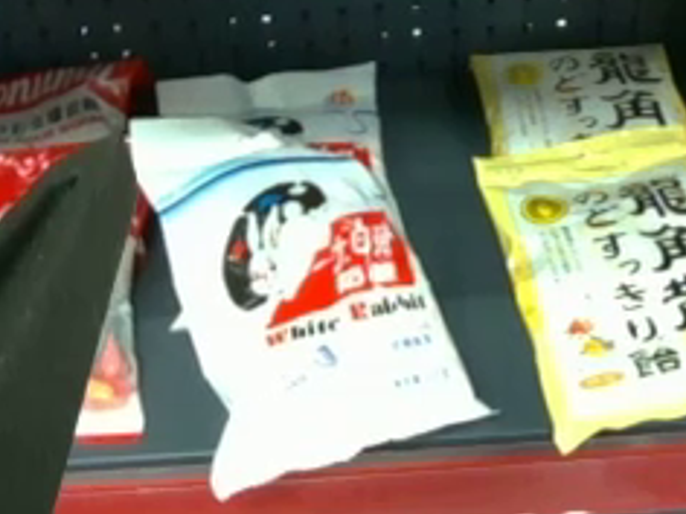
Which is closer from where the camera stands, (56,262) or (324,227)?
(56,262)

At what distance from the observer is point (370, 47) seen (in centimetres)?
60.7

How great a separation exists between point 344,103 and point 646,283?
219mm

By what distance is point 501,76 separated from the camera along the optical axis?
1.925 feet

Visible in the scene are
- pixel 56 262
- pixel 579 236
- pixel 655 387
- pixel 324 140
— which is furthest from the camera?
pixel 324 140

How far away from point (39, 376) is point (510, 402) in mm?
378

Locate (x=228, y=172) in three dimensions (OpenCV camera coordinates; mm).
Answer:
(-55, -42, 481)

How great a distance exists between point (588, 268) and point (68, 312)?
406 millimetres

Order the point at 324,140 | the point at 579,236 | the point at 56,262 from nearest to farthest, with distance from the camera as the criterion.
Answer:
the point at 56,262
the point at 579,236
the point at 324,140

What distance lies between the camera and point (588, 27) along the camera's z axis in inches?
23.42

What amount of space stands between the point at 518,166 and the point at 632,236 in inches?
3.16

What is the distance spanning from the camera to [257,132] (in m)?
0.50

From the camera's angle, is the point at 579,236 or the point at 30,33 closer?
the point at 579,236

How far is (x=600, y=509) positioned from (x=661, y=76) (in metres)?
0.27

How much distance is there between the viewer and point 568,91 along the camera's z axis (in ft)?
1.87

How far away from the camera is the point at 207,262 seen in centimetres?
47.6

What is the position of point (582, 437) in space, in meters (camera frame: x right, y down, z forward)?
(0.111, 0.082, 0.434)

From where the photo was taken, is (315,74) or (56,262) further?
(315,74)

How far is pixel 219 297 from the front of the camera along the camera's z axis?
0.48m

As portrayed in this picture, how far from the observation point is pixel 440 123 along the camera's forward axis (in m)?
0.58

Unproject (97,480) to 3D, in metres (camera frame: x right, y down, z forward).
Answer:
(-0.110, 0.102, 0.456)

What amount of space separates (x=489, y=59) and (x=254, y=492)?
30.7 centimetres

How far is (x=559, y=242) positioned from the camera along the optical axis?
1.617 feet
